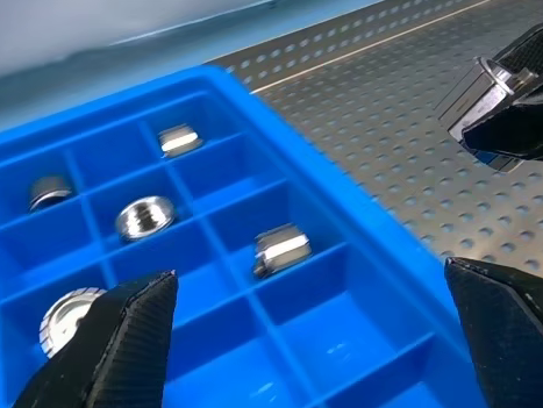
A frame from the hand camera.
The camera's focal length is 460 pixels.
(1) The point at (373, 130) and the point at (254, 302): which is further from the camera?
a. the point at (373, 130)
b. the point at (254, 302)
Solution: a
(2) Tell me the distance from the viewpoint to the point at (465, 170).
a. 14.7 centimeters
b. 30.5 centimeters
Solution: b
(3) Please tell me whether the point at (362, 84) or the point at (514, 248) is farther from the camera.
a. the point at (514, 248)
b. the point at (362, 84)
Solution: b
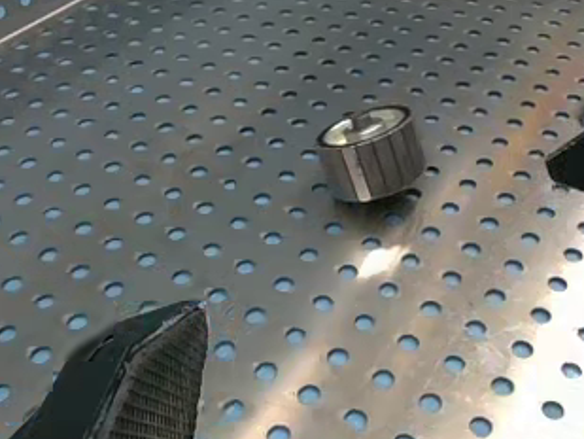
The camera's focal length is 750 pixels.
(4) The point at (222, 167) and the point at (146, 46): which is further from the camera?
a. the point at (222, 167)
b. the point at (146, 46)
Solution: b
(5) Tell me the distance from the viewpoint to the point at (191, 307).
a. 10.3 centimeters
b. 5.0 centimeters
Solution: a
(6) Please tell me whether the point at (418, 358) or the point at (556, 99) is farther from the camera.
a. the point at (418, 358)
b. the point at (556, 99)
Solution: b
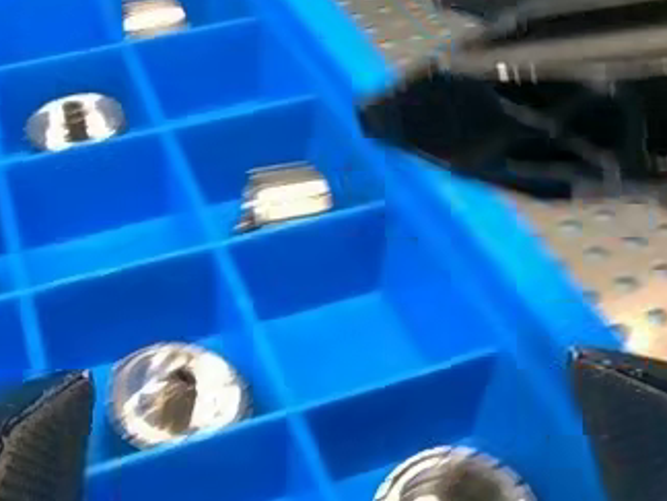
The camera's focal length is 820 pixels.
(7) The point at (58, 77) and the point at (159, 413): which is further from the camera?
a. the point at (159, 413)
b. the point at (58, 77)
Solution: b
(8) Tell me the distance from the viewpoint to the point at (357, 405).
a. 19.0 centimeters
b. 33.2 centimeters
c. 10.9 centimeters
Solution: a
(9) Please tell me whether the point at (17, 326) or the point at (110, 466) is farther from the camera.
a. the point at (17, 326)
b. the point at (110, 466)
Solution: a
